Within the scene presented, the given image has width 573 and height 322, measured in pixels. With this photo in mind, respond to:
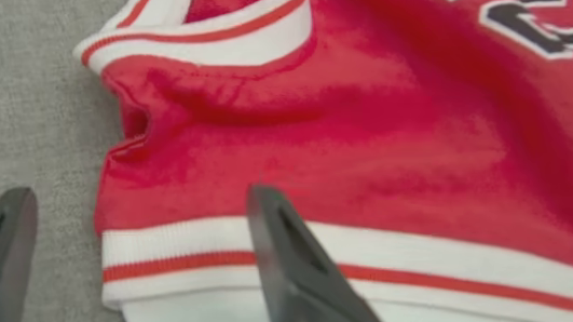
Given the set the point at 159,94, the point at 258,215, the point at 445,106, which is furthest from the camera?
the point at 445,106

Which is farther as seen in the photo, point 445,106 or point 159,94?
point 445,106

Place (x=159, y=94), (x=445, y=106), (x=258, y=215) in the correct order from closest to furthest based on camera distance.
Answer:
(x=258, y=215), (x=159, y=94), (x=445, y=106)

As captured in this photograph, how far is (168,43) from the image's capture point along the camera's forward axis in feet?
0.444

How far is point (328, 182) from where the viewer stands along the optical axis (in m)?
0.142

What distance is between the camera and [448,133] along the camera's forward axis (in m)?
0.165

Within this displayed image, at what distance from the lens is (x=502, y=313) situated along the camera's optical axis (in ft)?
0.441

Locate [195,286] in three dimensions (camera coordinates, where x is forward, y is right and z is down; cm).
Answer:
(11.3, -1.9, 2.7)

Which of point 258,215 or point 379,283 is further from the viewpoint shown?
point 379,283

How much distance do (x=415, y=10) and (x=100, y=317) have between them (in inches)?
5.29

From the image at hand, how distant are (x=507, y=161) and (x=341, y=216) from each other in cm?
5.3

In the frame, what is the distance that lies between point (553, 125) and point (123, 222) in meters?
0.115

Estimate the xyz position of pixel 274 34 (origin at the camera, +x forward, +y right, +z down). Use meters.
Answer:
(0.158, -0.004, -0.037)

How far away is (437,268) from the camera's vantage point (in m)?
0.137

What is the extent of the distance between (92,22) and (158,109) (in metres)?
0.068

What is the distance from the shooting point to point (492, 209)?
15.2 centimetres

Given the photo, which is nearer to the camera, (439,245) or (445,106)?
(439,245)

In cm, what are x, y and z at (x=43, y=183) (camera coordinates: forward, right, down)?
(12.4, -6.0, 0.6)

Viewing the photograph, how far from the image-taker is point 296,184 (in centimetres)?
13.9

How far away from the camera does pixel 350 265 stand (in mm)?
131

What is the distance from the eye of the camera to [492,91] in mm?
169

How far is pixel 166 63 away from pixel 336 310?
7.5cm

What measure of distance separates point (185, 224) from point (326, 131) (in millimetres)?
53
